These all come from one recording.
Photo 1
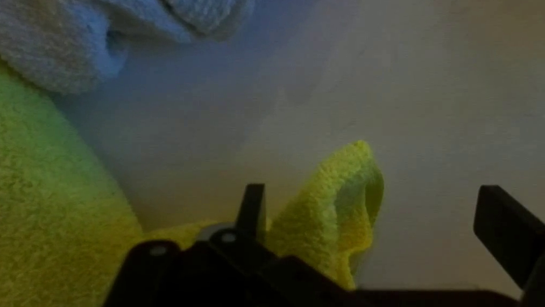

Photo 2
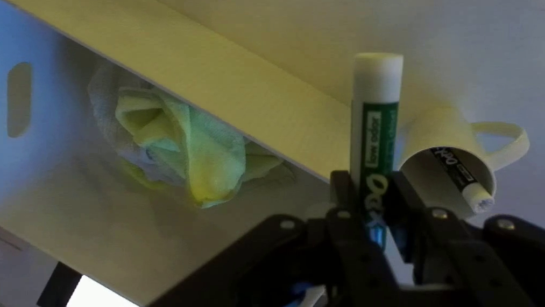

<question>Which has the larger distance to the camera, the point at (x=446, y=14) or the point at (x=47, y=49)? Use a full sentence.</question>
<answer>Depth comparison of the point at (x=446, y=14) and the point at (x=47, y=49): the farther is the point at (x=47, y=49).</answer>
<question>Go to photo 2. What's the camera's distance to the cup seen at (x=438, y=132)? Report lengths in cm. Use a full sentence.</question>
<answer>The image puts the cup seen at (x=438, y=132) at a depth of 34 centimeters.</answer>
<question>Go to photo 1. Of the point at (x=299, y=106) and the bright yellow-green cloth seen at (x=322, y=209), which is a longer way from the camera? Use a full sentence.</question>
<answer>Comparing the bright yellow-green cloth seen at (x=322, y=209) and the point at (x=299, y=106), the more distant object is the point at (x=299, y=106).</answer>
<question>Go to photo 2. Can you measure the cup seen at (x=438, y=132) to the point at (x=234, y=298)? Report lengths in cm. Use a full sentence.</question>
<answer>The segment joining the cup seen at (x=438, y=132) and the point at (x=234, y=298) has a length of 29 centimeters.</answer>
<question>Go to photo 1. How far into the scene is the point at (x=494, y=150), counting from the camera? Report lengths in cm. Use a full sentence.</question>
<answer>The distance between the lens and the point at (x=494, y=150) is 19 centimeters.</answer>
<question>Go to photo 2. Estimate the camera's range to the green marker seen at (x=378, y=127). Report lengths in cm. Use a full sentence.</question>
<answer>The range from the camera to the green marker seen at (x=378, y=127) is 15 centimeters.</answer>
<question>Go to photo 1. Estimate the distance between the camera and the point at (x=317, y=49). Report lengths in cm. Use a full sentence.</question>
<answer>The estimated depth of the point at (x=317, y=49) from the camera is 19 centimeters.</answer>
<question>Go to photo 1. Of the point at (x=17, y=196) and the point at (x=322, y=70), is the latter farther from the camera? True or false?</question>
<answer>true</answer>
